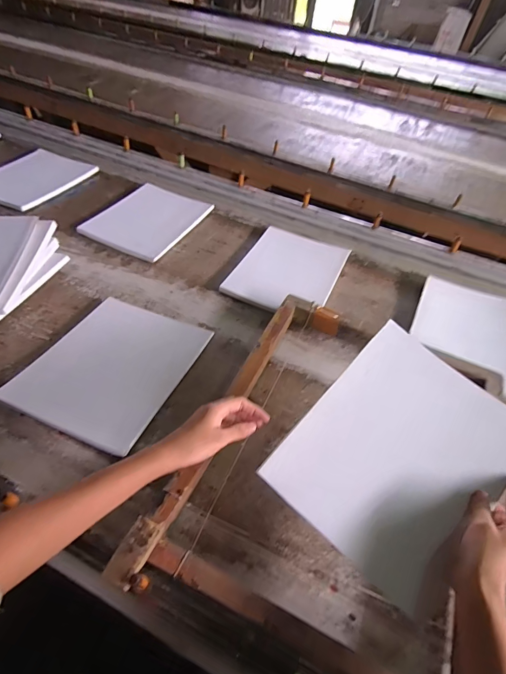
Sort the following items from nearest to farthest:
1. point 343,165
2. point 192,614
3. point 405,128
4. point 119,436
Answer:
point 192,614, point 119,436, point 343,165, point 405,128

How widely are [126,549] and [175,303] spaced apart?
1.512 feet

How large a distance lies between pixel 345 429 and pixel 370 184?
1.08 m

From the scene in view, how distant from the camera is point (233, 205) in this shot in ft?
3.25

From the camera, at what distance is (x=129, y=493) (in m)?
0.36

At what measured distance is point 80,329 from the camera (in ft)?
2.11

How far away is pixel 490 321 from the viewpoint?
0.75 metres

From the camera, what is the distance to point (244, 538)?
459 millimetres

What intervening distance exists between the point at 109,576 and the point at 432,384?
0.43m

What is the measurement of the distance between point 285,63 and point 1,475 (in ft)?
7.95

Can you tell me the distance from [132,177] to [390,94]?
157.7 cm

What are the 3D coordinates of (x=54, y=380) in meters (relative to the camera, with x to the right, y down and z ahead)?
(-0.317, 0.071, 0.566)

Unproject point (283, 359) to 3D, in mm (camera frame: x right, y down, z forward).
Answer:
(56, 43, 664)

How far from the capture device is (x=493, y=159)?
1533 millimetres

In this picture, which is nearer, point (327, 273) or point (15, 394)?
point (15, 394)

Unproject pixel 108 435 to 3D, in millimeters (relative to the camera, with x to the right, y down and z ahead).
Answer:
(-213, 146, 519)

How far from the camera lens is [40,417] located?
0.52m

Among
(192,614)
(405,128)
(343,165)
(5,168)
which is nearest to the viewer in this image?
(192,614)

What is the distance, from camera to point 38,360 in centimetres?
58.9

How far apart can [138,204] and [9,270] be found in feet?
1.36

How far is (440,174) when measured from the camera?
4.599 feet

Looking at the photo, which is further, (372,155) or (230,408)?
(372,155)

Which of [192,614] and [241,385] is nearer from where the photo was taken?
[192,614]
